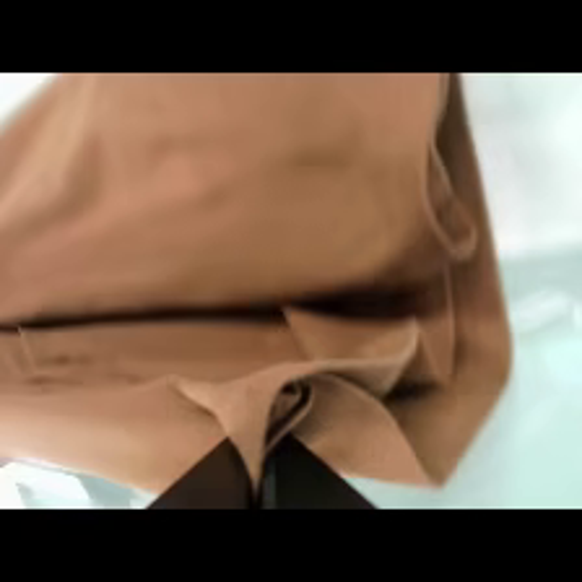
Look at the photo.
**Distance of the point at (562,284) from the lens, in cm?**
It's about 19.8cm away.

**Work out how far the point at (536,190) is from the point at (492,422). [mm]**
Around 86mm, point to point.

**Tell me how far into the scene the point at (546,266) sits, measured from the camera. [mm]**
Around 199mm.

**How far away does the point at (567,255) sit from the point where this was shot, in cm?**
19.5cm.

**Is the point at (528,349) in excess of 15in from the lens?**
No

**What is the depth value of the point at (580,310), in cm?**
Around 19.6cm.

